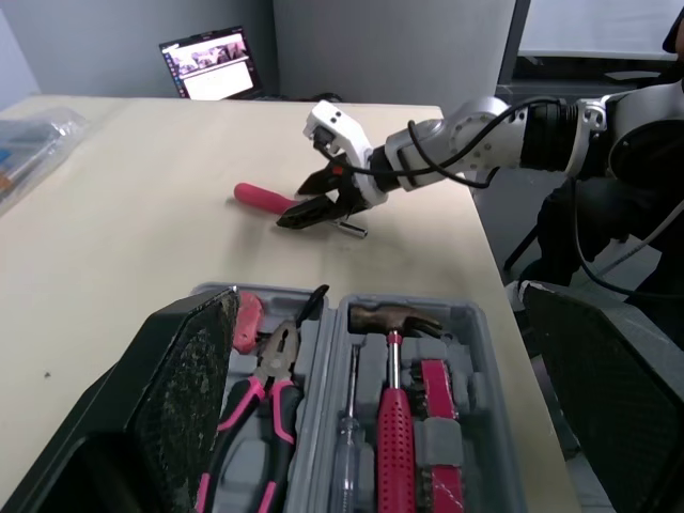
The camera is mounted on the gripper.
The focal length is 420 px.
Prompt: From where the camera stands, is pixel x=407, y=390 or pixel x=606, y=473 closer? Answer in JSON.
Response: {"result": "pixel x=606, y=473"}

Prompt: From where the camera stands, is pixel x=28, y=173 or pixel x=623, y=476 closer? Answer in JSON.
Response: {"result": "pixel x=623, y=476"}

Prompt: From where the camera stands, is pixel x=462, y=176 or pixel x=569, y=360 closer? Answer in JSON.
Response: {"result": "pixel x=569, y=360"}

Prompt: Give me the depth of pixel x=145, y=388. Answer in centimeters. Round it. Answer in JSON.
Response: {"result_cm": 6}

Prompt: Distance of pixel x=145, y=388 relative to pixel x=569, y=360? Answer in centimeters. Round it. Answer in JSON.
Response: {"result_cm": 8}

